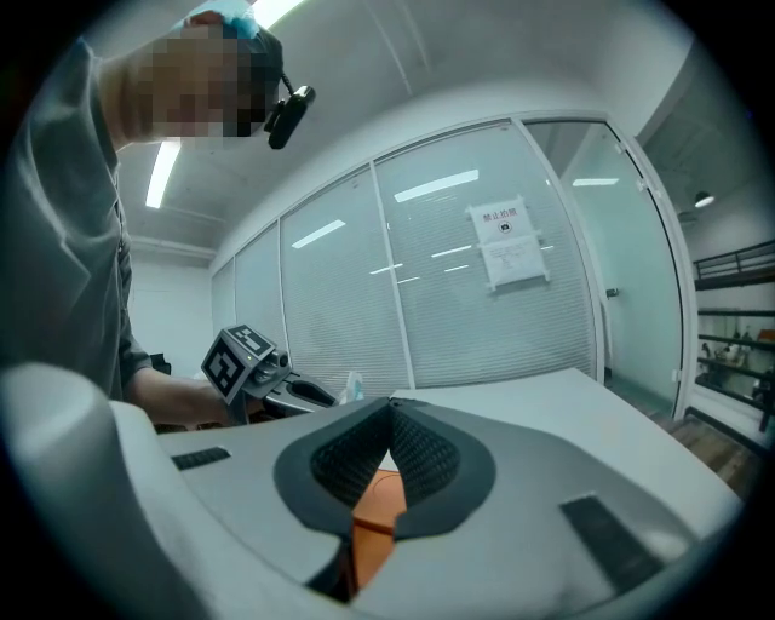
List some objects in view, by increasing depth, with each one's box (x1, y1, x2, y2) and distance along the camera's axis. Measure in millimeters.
1. white paper sign: [481, 234, 549, 289], 834 mm
2. white paper sign: [469, 196, 534, 245], 853 mm
3. ceiling light: [395, 170, 480, 203], 924 mm

